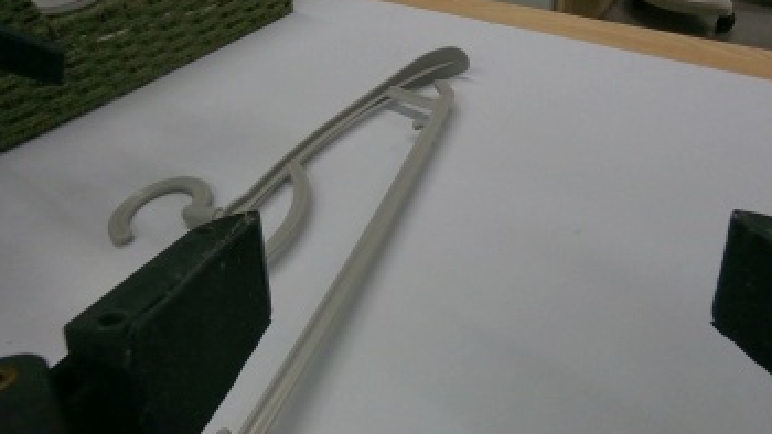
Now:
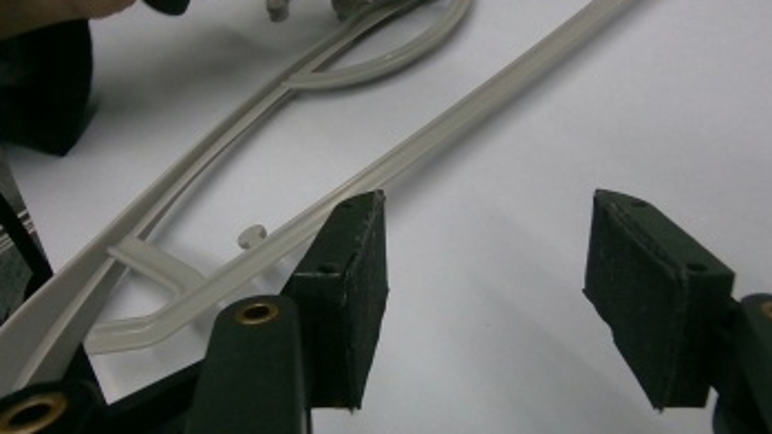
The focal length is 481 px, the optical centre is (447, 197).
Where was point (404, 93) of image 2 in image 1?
hidden
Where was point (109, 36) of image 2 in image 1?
out of view
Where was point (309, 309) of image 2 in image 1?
on the gripper
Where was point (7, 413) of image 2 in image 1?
on the gripper
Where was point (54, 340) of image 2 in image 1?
out of view
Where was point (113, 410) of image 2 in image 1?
on the gripper
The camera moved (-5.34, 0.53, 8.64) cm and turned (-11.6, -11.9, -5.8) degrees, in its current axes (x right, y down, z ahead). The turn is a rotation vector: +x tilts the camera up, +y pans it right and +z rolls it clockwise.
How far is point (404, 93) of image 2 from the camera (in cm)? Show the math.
Same point in image 1: hidden, so can't triangulate
Estimated depth ~ 22.2 cm
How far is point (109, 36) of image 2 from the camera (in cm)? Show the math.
Same point in image 1: out of view, so can't triangulate
Estimated depth ~ 30.6 cm
